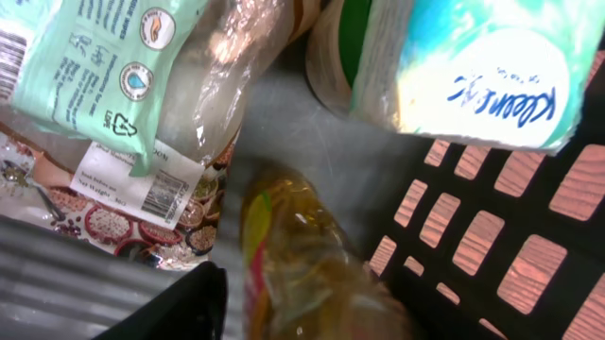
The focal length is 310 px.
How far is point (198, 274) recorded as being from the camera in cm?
8.2

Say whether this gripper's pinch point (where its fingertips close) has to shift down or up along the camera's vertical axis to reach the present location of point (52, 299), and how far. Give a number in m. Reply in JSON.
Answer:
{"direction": "down", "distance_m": 0.037}

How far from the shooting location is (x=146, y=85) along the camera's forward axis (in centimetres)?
10.6

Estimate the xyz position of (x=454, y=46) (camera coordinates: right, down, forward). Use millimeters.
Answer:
(30, -25, 61)

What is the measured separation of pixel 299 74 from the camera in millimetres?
165

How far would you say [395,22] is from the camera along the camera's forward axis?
6.4 centimetres

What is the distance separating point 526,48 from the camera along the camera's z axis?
0.064m

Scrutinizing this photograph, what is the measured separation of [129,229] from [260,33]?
0.110m

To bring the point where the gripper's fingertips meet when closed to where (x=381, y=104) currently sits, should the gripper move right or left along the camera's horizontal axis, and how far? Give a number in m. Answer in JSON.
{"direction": "right", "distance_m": 0.018}

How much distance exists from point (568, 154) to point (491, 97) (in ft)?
0.233

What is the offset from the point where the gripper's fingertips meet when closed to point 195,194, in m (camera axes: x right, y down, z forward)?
(-0.049, -0.023, 0.047)

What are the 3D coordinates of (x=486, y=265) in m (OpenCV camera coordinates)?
(0.072, 0.037, 0.120)

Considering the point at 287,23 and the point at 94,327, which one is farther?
the point at 94,327

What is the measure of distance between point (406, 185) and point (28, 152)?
0.608 feet

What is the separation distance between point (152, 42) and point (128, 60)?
1.1cm

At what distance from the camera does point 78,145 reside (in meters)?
0.133

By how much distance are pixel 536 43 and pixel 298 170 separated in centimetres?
12.7

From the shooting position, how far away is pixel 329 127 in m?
0.174

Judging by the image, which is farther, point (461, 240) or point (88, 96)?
point (461, 240)

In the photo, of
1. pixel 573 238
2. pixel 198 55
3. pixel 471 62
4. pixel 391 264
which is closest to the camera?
pixel 471 62

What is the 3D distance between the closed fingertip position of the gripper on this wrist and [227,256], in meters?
0.099

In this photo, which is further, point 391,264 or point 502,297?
point 391,264

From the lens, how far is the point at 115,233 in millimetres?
148

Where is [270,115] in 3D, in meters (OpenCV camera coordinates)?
(-0.018, -0.030, 0.167)

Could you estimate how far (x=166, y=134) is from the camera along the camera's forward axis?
0.129 metres

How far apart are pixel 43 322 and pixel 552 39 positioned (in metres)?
0.249

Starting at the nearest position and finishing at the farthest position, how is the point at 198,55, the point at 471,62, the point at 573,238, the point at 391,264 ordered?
the point at 471,62
the point at 573,238
the point at 198,55
the point at 391,264
